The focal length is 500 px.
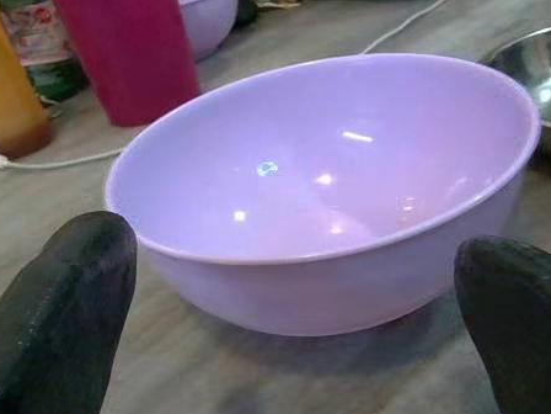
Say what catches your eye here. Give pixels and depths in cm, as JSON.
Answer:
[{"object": "bowl", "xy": [333, 179], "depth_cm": 23.5}]

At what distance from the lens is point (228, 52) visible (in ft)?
1.766

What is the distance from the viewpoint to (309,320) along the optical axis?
0.144 metres

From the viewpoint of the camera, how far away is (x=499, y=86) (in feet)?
0.586

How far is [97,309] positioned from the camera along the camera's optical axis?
0.255ft

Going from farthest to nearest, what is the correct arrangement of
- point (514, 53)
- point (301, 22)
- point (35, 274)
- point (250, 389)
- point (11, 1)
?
point (301, 22)
point (11, 1)
point (514, 53)
point (250, 389)
point (35, 274)

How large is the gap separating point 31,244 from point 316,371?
196mm

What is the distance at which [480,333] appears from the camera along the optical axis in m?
0.093

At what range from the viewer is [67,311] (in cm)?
6.6

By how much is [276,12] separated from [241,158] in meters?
0.474

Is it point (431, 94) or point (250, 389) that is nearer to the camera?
point (250, 389)

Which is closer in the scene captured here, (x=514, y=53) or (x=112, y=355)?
(x=112, y=355)

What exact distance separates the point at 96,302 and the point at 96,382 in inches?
0.53

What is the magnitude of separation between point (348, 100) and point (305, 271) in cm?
12.9

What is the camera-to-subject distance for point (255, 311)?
0.475 ft

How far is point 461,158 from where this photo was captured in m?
0.197

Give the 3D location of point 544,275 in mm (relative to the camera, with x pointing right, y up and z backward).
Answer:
(40, -10, -75)

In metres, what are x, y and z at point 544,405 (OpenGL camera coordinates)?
(0.039, -0.029, -0.074)
